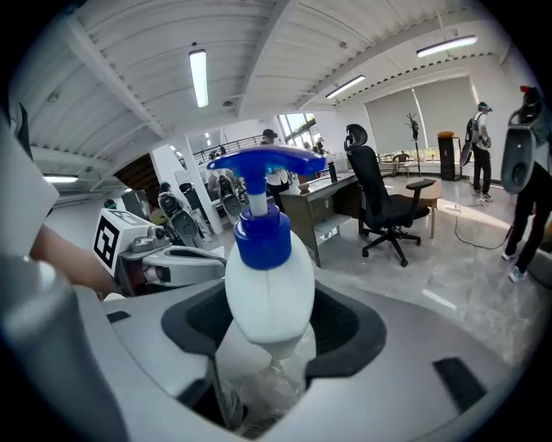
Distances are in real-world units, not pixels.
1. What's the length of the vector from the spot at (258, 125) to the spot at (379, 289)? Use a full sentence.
The estimated distance from the spot at (379, 289) to the spot at (258, 125) is 10.032 m.
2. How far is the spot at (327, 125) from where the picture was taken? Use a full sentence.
The spot at (327, 125) lies at roughly 4.605 m from the camera.
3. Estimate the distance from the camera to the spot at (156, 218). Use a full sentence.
The picture puts the spot at (156, 218) at a depth of 2.530 m.
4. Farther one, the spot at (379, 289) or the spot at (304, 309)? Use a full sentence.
Given the spot at (379, 289) and the spot at (304, 309), the farther one from the lens is the spot at (379, 289).
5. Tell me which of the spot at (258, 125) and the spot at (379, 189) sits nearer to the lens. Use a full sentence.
In this photo, of the spot at (258, 125) and the spot at (379, 189), the one closer to the camera is the spot at (379, 189).
